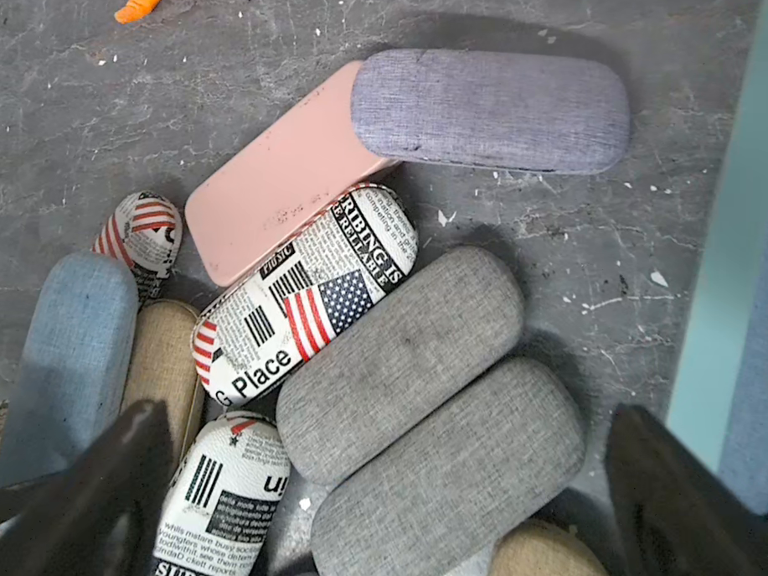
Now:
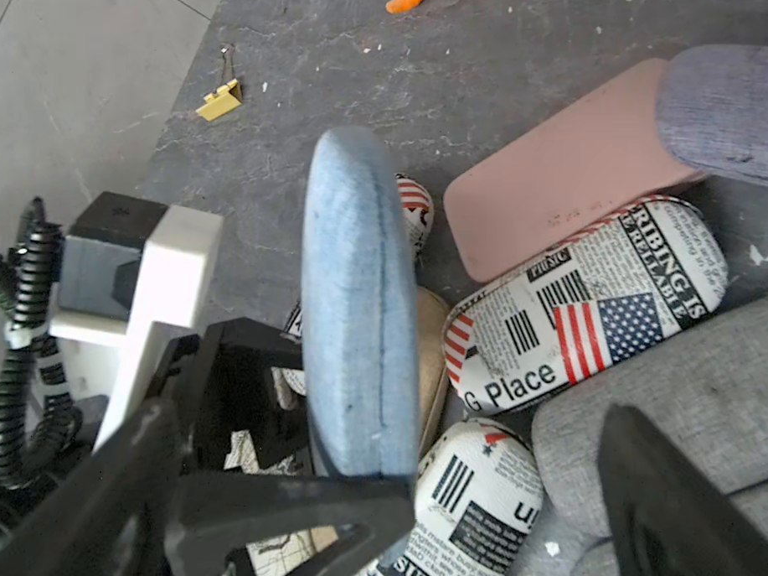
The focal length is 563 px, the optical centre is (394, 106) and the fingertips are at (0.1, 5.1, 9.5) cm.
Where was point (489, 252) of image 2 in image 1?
[228, 257]
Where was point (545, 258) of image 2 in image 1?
[274, 255]
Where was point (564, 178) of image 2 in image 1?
[287, 178]
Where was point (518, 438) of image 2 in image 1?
[265, 419]
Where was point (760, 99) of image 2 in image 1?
[424, 96]
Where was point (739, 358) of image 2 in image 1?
[424, 309]
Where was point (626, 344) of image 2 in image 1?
[344, 316]
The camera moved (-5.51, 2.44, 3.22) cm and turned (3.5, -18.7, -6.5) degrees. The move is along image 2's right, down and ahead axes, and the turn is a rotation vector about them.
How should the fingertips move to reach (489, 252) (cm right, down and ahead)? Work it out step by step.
In image 1: (228, 257)
Lens distortion: small
Without the rotation = (228, 257) rotated by (-3.5, 18.7, 6.5) degrees = (398, 278)
Shift in x = 398 - 489 = -91 px
Pixels from centre = 398 - 394 = 4 px
Depth = (focal length * move right - pixels from centre * move ahead) / shift = (563 * (-5.51) - 4 * 3.22) / (-91) = (-3102.13 - 12.88) / (-91) = -3115.01 / (-91) = 34.2 cm
Right of the camera ~ 5.8 cm
Down from the camera ~ 8.3 cm
Offset = (right, down, depth) - fingertips = (5.8, 8.3, 34.2) - (0.1, 5.1, 9.5) = (5.7, 3.2, 24.7) cm
Would closing now pinch that exact spot? no
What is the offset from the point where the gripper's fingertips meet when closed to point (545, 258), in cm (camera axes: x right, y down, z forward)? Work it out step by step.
In image 1: (274, 255)
Lens distortion: small
Without the rotation = (274, 255) rotated by (-3.5, 18.7, 6.5) degrees = (441, 285)
Shift in x = 441 - 545 = -104 px
Pixels from centre = 441 - 394 = 47 px
Depth = (focal length * move right - pixels from centre * move ahead) / shift = (563 * (-5.51) - 47 * 3.22) / (-104) = (-3102.13 - 151.34) / (-104) = -3253.47 / (-104) = 31.3 cm
Right of the camera ~ 8.4 cm
Down from the camera ~ 7.9 cm
Offset = (right, down, depth) - fingertips = (8.4, 7.9, 31.3) - (0.1, 5.1, 9.5) = (8.3, 2.8, 21.8) cm
Would closing now pinch that exact spot? no
